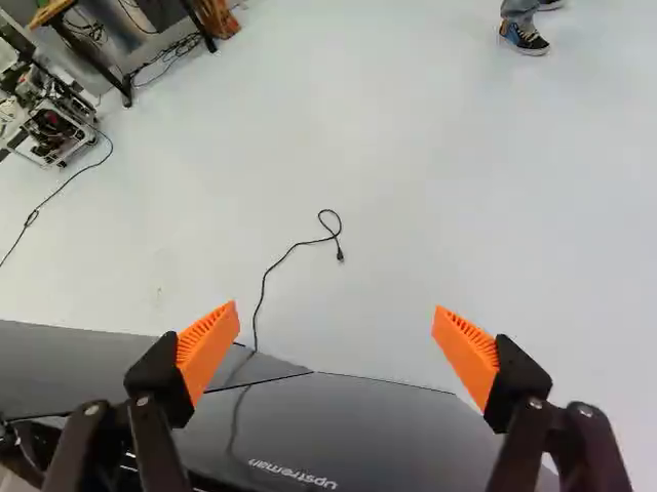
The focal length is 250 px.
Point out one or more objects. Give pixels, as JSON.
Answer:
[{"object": "fridge door", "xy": [359, 426]}, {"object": "thin black cable", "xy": [261, 297]}]

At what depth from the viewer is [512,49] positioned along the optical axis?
130.3cm

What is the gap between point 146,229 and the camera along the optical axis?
1453 mm

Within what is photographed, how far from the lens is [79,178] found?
73.41 inches

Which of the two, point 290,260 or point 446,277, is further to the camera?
point 290,260

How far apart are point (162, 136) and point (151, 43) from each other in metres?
1.393

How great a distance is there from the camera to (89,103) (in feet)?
6.999

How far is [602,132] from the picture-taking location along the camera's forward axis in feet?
3.314

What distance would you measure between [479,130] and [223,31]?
2.369 m

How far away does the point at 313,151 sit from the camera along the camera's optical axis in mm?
1364

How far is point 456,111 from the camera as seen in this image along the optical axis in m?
1.232

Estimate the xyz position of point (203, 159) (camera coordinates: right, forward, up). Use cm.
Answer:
(-86.9, 157.2, 62.4)

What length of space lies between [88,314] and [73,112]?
69.18 inches

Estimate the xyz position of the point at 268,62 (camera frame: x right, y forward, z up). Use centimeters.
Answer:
(-53.2, 183.2, 146.5)

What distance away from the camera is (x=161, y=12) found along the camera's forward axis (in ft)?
7.148

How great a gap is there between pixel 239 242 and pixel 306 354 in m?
0.655

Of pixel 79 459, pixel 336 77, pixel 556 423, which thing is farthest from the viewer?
pixel 336 77

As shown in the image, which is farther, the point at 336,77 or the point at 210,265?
the point at 336,77
